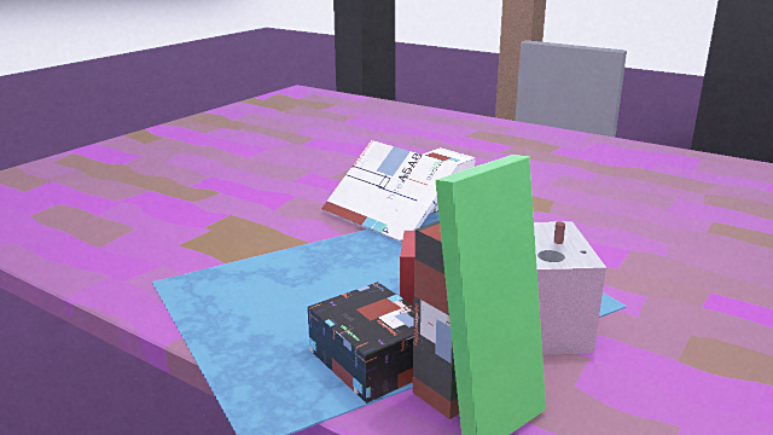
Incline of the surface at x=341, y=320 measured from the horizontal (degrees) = 0
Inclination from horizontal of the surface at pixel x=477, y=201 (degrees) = 80
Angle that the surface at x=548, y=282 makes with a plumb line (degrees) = 0
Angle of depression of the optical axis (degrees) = 24
